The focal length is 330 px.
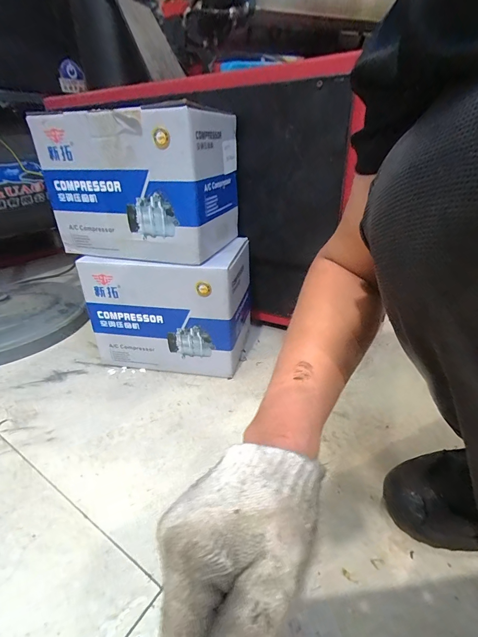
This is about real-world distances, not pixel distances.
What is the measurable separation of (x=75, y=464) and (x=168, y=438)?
0.422ft

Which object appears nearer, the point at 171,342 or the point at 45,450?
the point at 45,450

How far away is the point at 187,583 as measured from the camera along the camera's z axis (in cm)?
15.3

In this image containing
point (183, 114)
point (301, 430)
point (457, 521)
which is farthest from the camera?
point (183, 114)

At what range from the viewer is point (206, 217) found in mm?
520

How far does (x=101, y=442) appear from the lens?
1.609 ft

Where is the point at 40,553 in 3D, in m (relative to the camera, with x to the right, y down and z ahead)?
(-0.215, 0.255, 0.355)

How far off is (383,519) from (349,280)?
0.28 m

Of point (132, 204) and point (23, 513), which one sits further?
point (132, 204)

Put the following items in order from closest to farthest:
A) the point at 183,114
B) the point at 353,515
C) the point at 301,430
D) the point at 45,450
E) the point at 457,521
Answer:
the point at 301,430 < the point at 457,521 < the point at 353,515 < the point at 183,114 < the point at 45,450

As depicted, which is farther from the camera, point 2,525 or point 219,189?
point 219,189

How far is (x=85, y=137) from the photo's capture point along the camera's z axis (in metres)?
0.48

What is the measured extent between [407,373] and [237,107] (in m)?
0.58

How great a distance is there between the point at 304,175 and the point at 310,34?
12.41 inches

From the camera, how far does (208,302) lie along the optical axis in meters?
0.55

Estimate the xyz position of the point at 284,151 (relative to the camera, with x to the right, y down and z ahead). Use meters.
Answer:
(0.078, -0.289, 0.567)

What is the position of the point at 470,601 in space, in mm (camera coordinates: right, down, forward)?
(216, 265, 306)

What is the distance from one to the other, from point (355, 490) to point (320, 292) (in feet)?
0.87

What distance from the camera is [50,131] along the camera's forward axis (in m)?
0.49

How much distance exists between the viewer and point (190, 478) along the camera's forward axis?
431 millimetres

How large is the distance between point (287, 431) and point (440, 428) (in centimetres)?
39.2

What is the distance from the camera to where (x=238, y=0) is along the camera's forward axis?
51.4 centimetres

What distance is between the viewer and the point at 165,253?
0.53m
